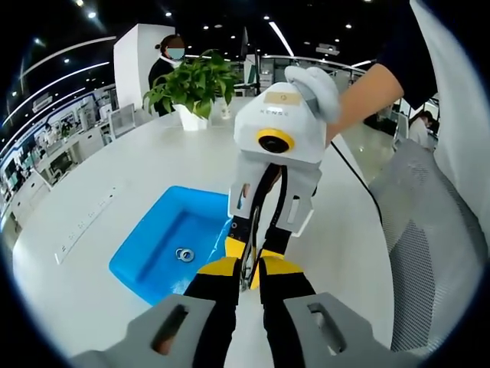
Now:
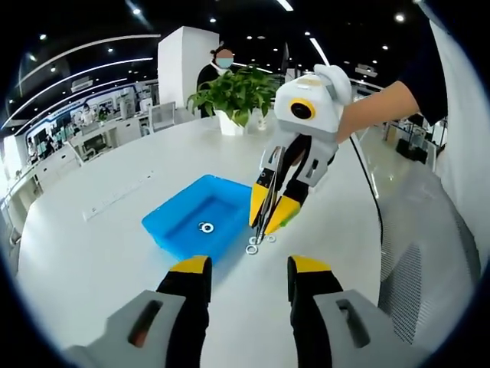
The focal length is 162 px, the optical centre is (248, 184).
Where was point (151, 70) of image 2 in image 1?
[109, 75]
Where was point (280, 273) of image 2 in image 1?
hidden
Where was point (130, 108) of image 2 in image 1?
[90, 118]
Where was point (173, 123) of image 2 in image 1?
[134, 126]
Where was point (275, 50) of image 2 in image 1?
[232, 37]
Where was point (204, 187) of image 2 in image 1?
[173, 202]
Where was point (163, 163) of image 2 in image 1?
[124, 176]
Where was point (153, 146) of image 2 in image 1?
[114, 156]
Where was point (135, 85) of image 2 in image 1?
[93, 93]
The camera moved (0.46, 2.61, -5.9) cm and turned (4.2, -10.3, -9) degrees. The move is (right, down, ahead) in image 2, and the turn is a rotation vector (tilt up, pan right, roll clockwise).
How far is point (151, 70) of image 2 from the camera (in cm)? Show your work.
Same point in image 1: (109, 75)
Lens distortion: too large to triangulate
Depth by eye ≈ 362.1 cm
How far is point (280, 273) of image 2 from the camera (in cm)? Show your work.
Same point in image 1: hidden, so can't triangulate
Depth by eye ≈ 19.7 cm
